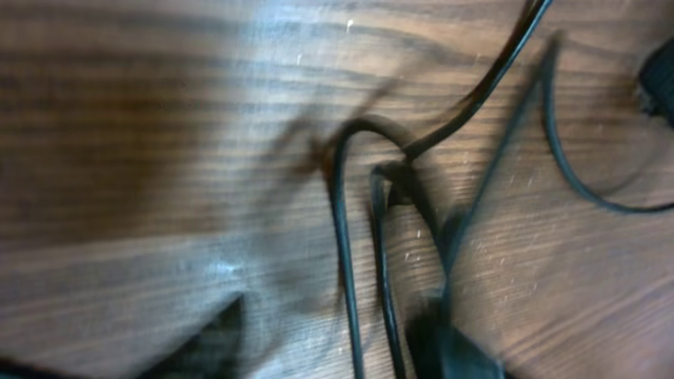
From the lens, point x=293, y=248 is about 13 cm away.
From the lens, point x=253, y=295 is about 13 cm away.
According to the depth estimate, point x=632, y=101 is 17 cm from the camera.
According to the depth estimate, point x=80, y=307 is 10 cm from the camera.
